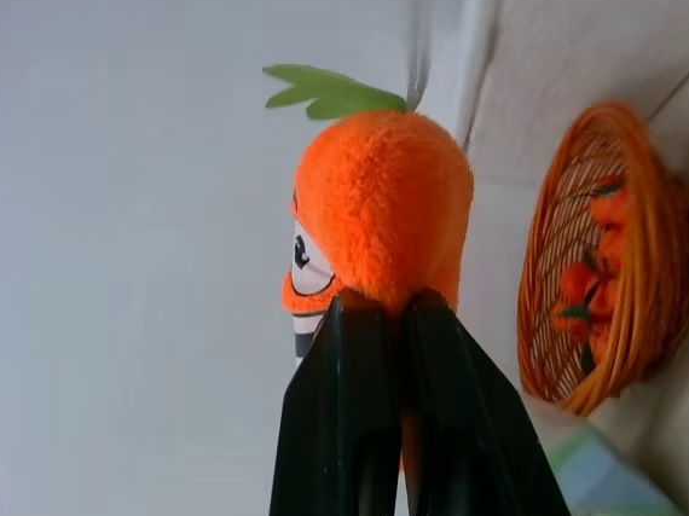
So how far away from us is pixel [325, 218] in this picture? A rough figure will do. Reply in plain English.
Answer:
Estimated at 9 cm.
Find any toy and give the pixel.
Answer:
[380, 213]
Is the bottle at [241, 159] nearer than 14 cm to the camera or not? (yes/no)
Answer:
I can't find the bottle in this picture.
Let me know the depth of pixel [422, 152]. A rough figure will do. Reply in plain English.
Answer:
Roughly 9 cm from the viewpoint.
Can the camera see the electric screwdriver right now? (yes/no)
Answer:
no
